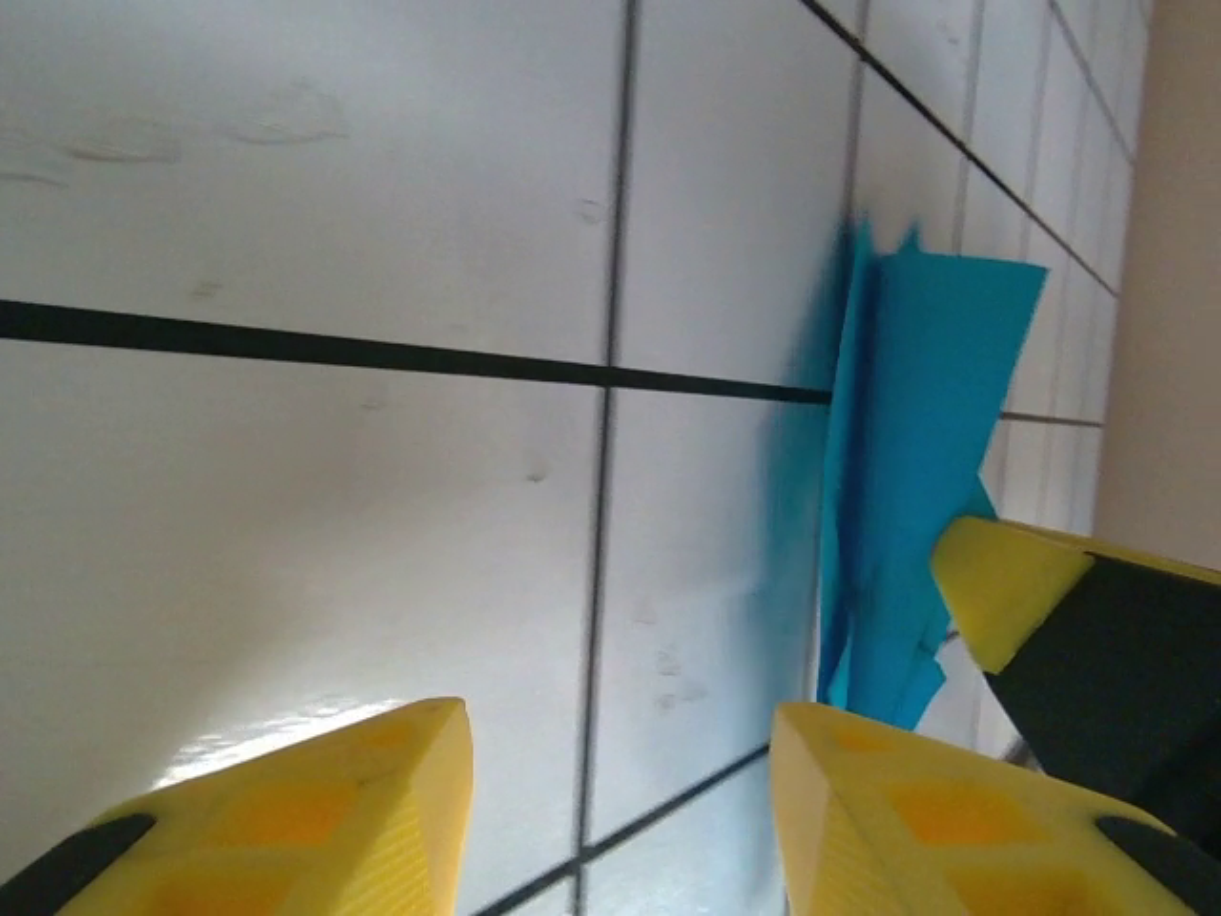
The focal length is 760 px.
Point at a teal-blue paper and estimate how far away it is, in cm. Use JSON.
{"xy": [935, 323], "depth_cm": 20.0}
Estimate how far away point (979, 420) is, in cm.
19.4
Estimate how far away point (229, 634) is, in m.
0.10
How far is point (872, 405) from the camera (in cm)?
21.7
